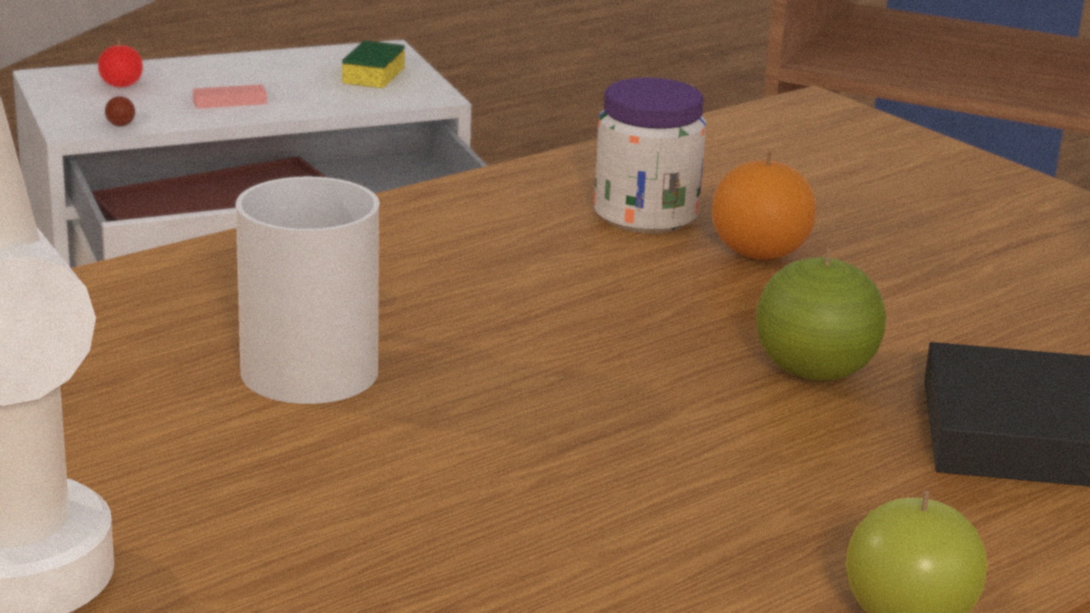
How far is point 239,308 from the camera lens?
115.7 centimetres

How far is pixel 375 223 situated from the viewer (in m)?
1.136

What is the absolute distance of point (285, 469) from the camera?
108.2 cm

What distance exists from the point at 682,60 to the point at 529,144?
677 millimetres

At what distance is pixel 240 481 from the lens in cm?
106.8

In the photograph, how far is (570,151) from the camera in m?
1.549

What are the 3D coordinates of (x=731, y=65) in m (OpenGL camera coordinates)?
(0.421, 0.546, -4.444)

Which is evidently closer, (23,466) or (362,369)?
(23,466)

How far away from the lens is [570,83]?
4.279 metres

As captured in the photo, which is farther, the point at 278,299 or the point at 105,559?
the point at 278,299

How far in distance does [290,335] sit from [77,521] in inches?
8.33

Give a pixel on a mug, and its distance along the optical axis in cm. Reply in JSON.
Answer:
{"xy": [308, 289], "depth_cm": 112.1}

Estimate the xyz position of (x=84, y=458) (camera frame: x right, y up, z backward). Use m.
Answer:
(-0.254, -0.084, -1.084)

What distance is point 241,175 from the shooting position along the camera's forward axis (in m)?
2.674

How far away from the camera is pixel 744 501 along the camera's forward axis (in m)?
1.072

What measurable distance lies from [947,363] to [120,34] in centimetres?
356.5

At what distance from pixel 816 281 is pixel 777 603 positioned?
0.254 metres

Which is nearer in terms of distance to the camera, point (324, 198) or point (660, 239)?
point (324, 198)
